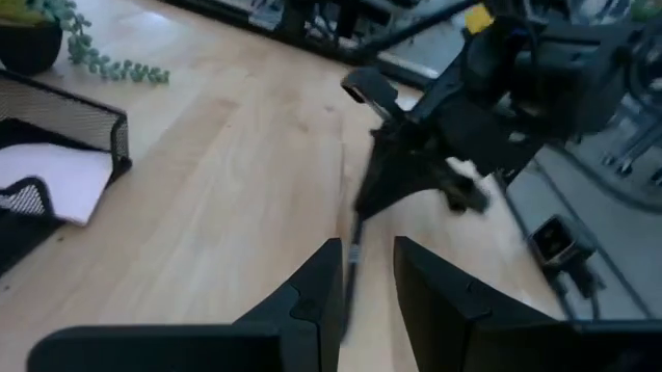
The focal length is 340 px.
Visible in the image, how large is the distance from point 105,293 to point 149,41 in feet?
1.368

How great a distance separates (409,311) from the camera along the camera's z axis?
8.9cm

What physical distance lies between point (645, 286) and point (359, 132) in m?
2.423

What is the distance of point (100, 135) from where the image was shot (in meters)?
0.273

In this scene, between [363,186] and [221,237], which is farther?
[363,186]

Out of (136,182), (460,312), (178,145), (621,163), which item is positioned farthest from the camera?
(621,163)

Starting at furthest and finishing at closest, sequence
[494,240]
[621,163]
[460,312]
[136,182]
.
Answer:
1. [621,163]
2. [494,240]
3. [136,182]
4. [460,312]

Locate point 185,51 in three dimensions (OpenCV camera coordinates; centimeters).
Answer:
(-21.6, -20.0, 50.0)

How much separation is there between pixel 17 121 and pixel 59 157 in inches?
2.43

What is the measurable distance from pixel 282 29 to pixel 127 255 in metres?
0.557

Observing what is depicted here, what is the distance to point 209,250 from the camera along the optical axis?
25.2 centimetres

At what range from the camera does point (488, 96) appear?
26.1cm

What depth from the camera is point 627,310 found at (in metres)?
1.716

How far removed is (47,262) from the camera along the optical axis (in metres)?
0.209

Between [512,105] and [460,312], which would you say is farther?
[512,105]

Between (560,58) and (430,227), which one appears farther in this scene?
(430,227)

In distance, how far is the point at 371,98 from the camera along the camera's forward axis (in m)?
0.290

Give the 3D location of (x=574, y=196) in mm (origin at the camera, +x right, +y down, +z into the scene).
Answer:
(1899, 85, 2583)

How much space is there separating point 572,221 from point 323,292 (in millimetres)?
383

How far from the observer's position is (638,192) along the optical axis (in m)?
3.003

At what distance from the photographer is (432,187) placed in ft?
0.987

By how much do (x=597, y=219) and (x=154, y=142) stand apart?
2.983 m

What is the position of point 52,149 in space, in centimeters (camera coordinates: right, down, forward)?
(-22.2, -2.9, 26.8)
